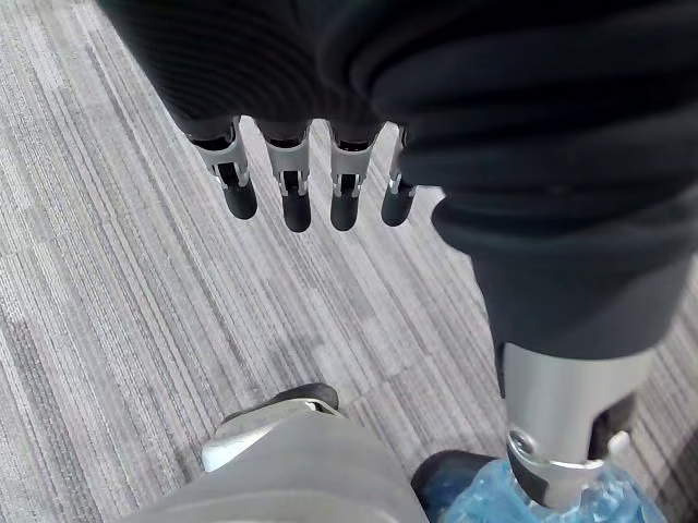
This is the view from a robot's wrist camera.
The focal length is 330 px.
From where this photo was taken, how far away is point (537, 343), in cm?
6.4 cm
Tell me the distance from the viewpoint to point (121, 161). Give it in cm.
57.3 cm
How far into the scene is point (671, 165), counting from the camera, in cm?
4.0 cm
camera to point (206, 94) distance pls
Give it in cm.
7.0 cm
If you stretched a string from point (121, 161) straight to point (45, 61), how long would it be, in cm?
24.6 cm
